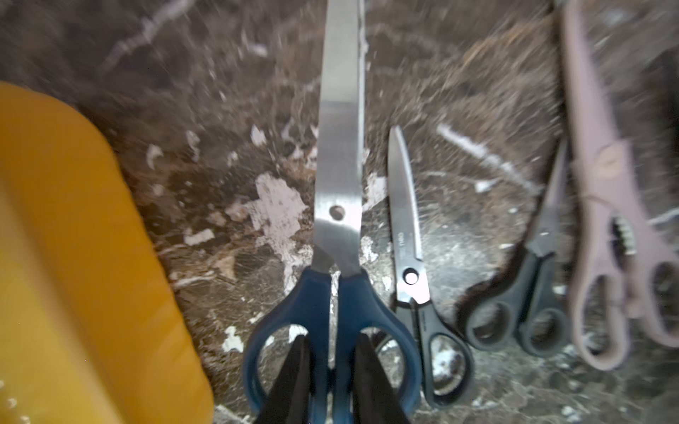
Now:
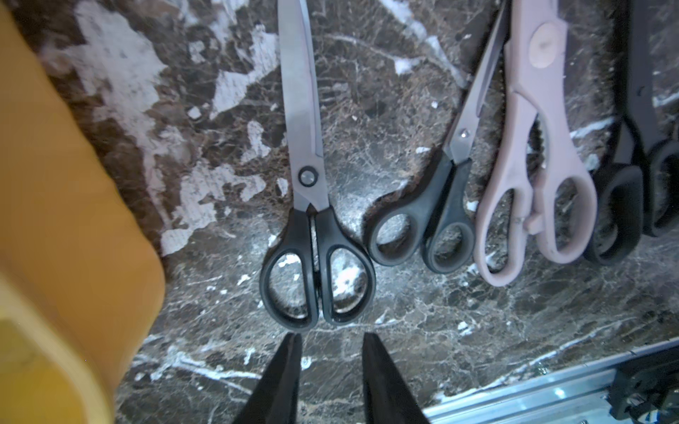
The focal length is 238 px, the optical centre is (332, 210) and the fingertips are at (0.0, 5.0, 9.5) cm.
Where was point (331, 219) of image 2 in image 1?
[431, 310]
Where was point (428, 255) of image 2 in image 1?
[524, 339]
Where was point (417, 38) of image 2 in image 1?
[493, 165]
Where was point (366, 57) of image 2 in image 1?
[453, 183]
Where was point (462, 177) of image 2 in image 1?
[549, 269]
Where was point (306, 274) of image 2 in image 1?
[410, 360]
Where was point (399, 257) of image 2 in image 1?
[495, 341]
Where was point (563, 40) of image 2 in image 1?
[626, 155]
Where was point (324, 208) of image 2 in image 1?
[425, 301]
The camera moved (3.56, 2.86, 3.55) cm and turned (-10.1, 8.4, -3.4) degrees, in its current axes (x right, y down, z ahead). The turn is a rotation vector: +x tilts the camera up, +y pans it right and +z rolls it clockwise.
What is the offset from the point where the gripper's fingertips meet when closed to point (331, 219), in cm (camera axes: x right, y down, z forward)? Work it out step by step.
Match in image 1: (431, 310)
Lens distortion: small
Without the rotation = (431, 310) rotated by (10.1, -8.4, 3.4) degrees = (384, 264)
Disparity in x = 384 − 331 = 53 px
Pixels from centre = 384 − 332 = 52 px
Depth = (focal length × move right − pixels from centre × move ahead) ÷ disparity = (238 × 3.56 − 52 × 3.55) ÷ 53 = (847.28 − 184.6) ÷ 53 = 662.68 ÷ 53 = 12.5 cm
Right of the camera = (x − centre x) × depth ÷ focal length = (331 − 332) × 12.5 ÷ 238 = -0.1 cm
Down from the camera = (y − centre y) × depth ÷ focal length = (219 − 210) × 12.5 ÷ 238 = 0.5 cm
From the fingertips = (right, down, depth) − fingertips = (-0.1, 0.5, 12.5) − (0.0, 5.0, 9.5) = (-0.1, -4.5, 3.0) cm
Between the fingers? no
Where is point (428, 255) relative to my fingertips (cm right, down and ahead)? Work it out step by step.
Match in image 1: (524, 339)
Lens distortion: small, but non-square pixels can throw off triangulation
Depth ≈ 14.0 cm
Right of the camera ≈ 5.7 cm
Down from the camera ≈ 2.5 cm
From the fingertips = (right, down, depth) − fingertips = (5.7, 2.5, 14.0) − (0.0, 5.0, 9.5) = (5.7, -2.5, 4.5) cm
Between the fingers? no
